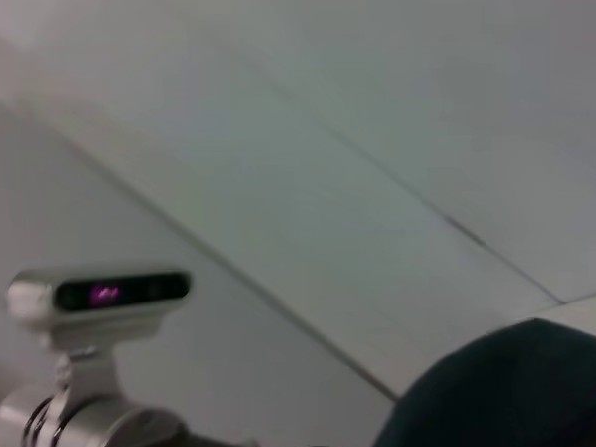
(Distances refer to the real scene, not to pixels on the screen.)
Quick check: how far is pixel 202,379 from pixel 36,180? That's roughly 49.5 cm.
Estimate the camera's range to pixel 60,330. 30.3 cm or so.
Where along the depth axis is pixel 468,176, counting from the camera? 53.8 cm or so.
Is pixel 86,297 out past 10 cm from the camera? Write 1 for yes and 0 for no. 1
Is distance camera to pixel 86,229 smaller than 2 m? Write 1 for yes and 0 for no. 1
